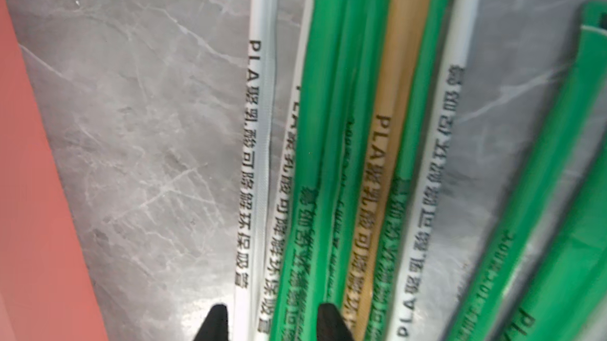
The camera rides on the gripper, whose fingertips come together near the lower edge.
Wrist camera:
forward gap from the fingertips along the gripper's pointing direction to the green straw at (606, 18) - 4.6 cm
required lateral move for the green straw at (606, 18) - Right
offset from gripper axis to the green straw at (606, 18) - 9.9 cm right, 6.7 cm up
